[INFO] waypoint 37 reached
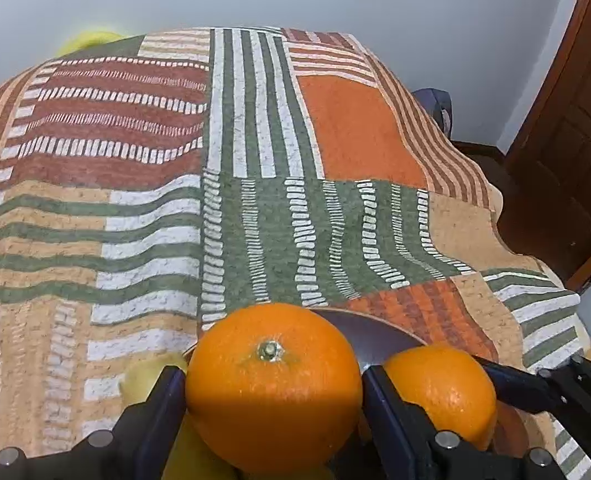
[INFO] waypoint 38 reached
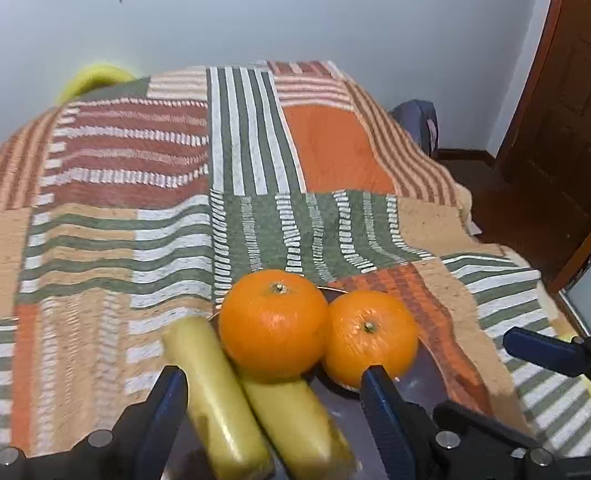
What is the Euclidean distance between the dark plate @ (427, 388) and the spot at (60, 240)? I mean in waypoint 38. 0.326 metres
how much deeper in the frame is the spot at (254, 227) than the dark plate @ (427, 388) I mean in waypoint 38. 0.126 metres
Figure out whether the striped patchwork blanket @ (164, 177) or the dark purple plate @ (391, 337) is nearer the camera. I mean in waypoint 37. the dark purple plate
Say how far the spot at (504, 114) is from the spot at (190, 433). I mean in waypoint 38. 2.306 metres
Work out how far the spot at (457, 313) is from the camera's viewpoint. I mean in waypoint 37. 0.225 metres
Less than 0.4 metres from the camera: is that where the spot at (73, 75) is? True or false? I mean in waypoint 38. false
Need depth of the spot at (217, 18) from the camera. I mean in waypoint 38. 0.960 metres
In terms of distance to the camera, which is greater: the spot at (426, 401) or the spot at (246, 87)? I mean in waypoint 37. the spot at (246, 87)
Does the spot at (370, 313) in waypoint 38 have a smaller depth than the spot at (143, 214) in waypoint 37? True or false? true
